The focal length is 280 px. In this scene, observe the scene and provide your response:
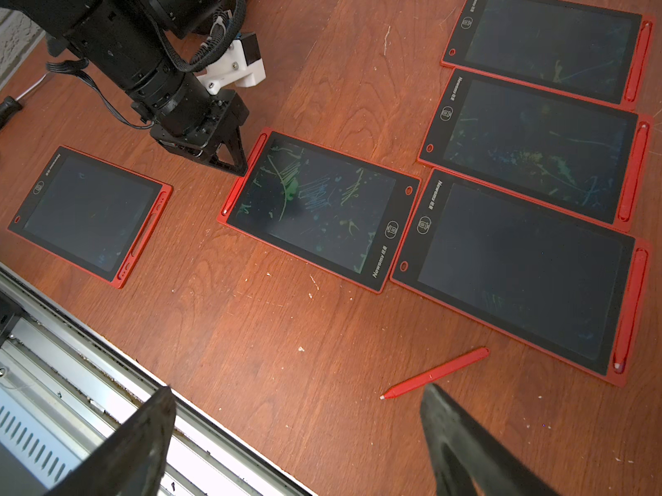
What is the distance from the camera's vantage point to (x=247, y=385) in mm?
294

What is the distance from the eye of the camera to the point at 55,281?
329 mm

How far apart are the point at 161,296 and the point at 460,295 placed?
34.3 cm

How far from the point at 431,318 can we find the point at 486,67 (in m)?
0.318

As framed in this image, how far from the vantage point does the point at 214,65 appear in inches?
10.37

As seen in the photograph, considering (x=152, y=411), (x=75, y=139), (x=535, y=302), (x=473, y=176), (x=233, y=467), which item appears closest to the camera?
(x=152, y=411)

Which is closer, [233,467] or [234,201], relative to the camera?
[233,467]

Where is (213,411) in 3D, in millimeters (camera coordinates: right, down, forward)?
(-127, 163, 288)

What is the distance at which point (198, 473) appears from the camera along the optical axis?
0.893 feet

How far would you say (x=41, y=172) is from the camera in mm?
373

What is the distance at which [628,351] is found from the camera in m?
0.298

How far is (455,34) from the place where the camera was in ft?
1.316

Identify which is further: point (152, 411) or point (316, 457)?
point (316, 457)

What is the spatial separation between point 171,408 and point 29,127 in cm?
58.3

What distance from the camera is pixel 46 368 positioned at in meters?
0.305

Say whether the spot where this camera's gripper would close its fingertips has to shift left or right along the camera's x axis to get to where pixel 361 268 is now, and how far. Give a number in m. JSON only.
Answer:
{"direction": "right", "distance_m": 0.042}

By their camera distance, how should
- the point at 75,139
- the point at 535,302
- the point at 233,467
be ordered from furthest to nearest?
1. the point at 75,139
2. the point at 535,302
3. the point at 233,467

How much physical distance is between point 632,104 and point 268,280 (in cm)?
47.6

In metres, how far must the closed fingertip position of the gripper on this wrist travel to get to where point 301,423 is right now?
0.224

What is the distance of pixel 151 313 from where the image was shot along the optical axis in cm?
31.5

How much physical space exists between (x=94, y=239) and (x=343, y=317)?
0.339 m

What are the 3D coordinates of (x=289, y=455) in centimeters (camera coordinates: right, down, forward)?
(-4.2, 19.4, 27.8)

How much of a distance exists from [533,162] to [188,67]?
1.250 feet

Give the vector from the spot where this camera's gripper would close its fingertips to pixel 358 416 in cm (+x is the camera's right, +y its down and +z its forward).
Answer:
(3.6, 10.9, 19.0)

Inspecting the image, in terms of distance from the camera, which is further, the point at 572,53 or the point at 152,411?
the point at 572,53

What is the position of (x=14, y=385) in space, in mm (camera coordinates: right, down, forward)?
(-381, 155, 298)

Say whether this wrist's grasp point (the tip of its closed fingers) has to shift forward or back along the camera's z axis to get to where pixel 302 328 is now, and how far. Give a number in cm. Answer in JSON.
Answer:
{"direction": "forward", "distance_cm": 21.2}
